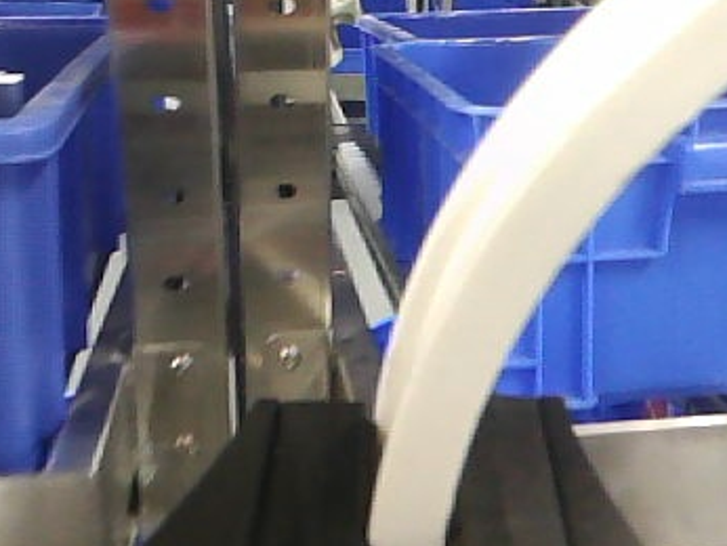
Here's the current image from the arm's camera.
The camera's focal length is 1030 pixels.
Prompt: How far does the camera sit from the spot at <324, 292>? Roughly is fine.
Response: Depth: 57 cm.

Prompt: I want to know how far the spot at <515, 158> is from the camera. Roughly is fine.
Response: That's 9 cm.

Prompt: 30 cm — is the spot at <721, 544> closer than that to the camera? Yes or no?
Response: No

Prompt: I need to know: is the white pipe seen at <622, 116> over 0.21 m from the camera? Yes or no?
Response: No

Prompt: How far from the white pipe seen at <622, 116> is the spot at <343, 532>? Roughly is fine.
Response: Around 4 cm, point to point.

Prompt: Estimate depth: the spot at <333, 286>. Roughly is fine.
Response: Roughly 58 cm from the viewpoint.

